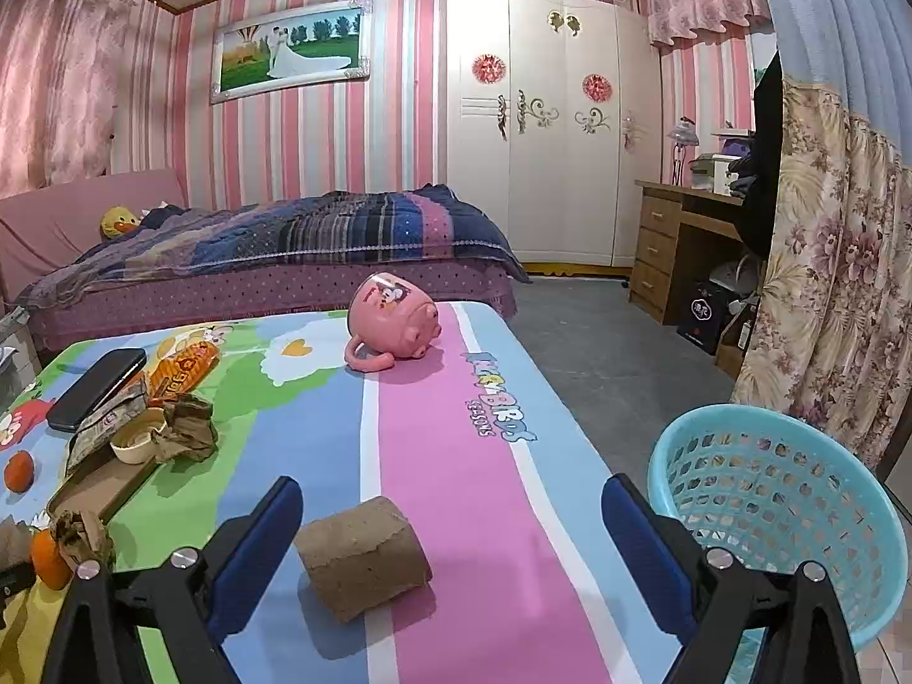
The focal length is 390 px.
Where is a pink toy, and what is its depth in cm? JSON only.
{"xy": [390, 318], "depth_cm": 35.7}
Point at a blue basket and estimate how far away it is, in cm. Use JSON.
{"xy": [761, 485], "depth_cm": 28.0}
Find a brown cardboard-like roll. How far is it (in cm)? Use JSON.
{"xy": [362, 557], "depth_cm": 15.5}
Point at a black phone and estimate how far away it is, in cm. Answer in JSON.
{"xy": [121, 363], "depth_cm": 34.5}
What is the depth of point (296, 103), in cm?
233.9
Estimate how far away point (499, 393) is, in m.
0.33
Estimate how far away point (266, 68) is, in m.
2.13
